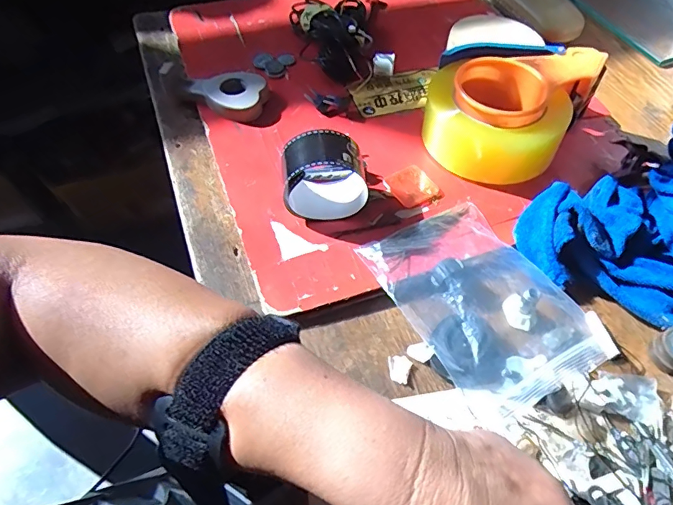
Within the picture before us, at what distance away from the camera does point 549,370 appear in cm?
30.4

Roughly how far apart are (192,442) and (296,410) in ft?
0.159

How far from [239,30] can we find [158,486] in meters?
0.474

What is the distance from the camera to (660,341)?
0.314 metres

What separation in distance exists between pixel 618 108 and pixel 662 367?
29.5cm

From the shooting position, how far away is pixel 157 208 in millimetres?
1290

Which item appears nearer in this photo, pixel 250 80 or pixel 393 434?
pixel 393 434

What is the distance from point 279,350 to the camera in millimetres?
211

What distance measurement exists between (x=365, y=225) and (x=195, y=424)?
0.692ft

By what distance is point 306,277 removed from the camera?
343 mm

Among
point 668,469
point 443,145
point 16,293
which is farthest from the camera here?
point 443,145

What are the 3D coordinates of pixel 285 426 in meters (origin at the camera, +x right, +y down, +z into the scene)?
(-0.020, 0.069, 0.190)

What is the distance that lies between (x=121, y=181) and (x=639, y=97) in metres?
1.055

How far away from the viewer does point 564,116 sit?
1.247ft

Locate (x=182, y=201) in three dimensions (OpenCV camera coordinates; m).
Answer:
(-0.124, -0.041, 0.395)

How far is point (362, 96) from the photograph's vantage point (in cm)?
45.8

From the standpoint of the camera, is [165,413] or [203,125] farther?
[203,125]

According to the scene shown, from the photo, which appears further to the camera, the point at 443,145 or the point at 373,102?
the point at 373,102

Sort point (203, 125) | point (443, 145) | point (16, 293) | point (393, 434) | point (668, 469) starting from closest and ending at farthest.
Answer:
point (393, 434) → point (16, 293) → point (668, 469) → point (443, 145) → point (203, 125)

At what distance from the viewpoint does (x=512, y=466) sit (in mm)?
212

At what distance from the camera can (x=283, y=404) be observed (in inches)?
7.57

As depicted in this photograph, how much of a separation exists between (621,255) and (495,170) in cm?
11.8

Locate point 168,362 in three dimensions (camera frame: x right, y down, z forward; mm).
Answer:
(-69, 46, 203)
